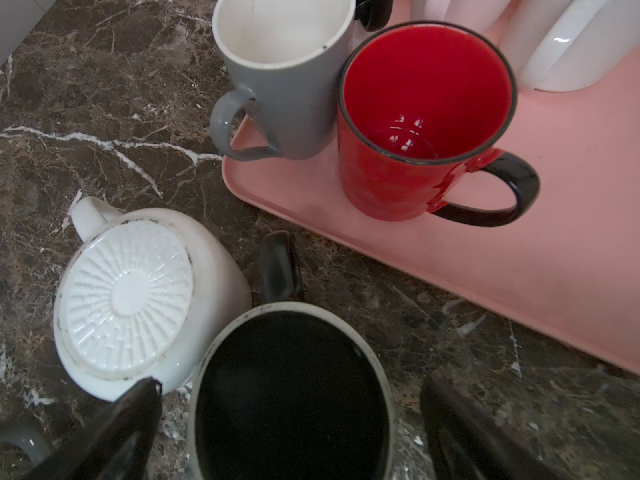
From the camera's view, which side of the white mug at pixel (566, 41) should you push, right or left, to slide it away from the red mug at pixel (427, 91)?
1: left
2: right
1
Would turning the camera left reduce the error in centring the white mug at pixel (566, 41)?
1: no
2: yes
1
Turn this photo upside down. Is the red mug at pixel (427, 91) then to the right or left of the gripper?
1: right
2: left
2
